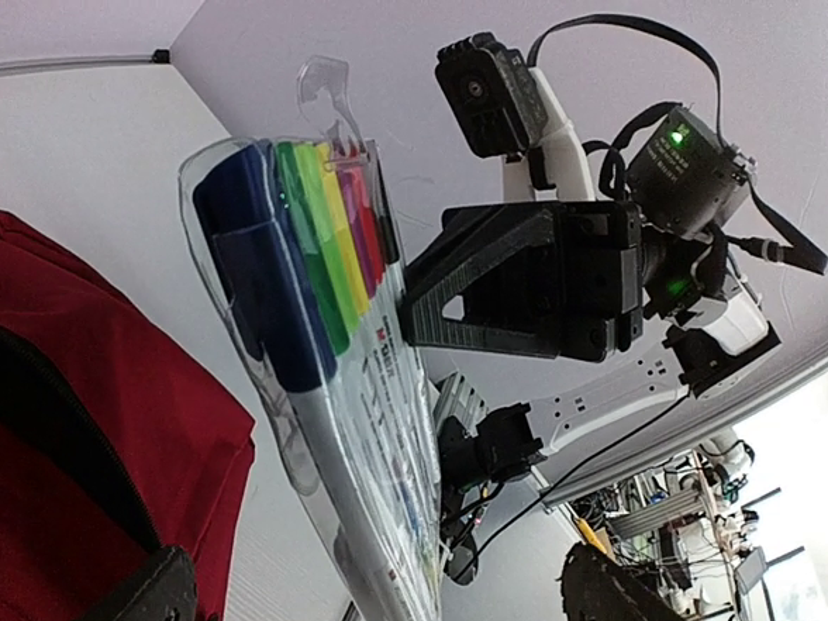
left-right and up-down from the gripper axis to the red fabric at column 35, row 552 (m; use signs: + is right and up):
-0.15, -0.06
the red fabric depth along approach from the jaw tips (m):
0.03
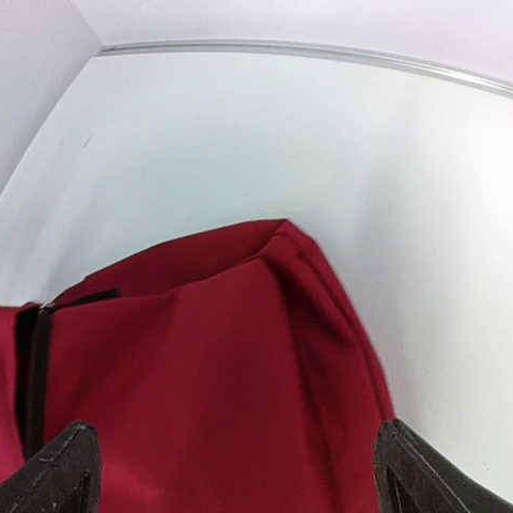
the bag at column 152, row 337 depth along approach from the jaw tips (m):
0.11
